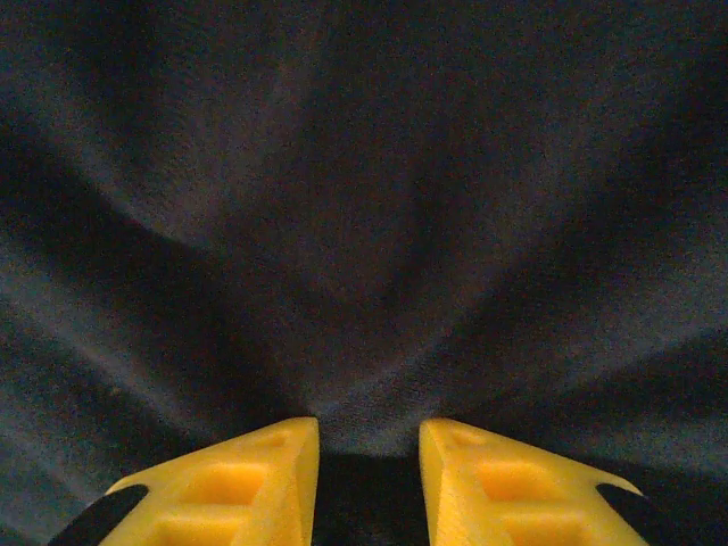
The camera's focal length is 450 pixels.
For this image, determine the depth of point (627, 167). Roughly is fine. 7 cm
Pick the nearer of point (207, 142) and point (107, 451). point (207, 142)
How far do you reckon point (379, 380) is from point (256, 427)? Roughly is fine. 3 cm
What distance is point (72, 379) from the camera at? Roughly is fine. 10 cm
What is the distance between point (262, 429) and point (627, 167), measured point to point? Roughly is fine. 8 cm
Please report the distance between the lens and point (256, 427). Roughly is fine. 10 cm
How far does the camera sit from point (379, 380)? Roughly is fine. 9 cm
